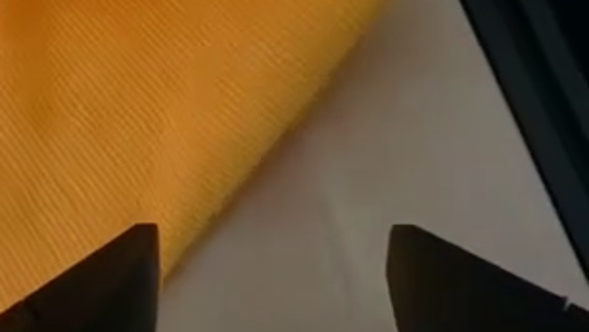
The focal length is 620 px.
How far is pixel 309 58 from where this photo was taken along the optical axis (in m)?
0.161

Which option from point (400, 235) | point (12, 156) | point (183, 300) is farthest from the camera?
point (12, 156)

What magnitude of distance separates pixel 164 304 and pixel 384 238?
58 millimetres

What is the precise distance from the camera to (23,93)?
183 mm

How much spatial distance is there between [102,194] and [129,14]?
0.191 feet

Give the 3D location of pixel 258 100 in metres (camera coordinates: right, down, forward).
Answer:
(-0.010, -0.017, 0.163)

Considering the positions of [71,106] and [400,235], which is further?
[71,106]

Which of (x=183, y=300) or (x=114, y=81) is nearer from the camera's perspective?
(x=183, y=300)

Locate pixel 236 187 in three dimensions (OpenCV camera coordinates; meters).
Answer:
(-0.016, 0.006, 0.164)

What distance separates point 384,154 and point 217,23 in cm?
6.0

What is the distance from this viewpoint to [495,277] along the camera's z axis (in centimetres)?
8.6

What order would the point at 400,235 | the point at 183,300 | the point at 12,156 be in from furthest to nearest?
the point at 12,156, the point at 183,300, the point at 400,235

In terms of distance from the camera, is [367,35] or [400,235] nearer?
[400,235]

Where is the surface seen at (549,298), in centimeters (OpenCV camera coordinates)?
(3.1, 1.6, 8.0)

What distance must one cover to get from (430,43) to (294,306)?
0.258 feet

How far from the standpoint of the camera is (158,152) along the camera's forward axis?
0.171 metres

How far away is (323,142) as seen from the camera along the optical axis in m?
0.166

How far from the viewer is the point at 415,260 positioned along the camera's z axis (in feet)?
0.313

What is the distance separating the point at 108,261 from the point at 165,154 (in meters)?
0.088

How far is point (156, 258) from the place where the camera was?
10.3cm

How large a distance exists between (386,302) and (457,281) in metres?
0.068

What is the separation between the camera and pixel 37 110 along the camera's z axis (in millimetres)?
181

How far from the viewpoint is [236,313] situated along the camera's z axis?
0.154 m
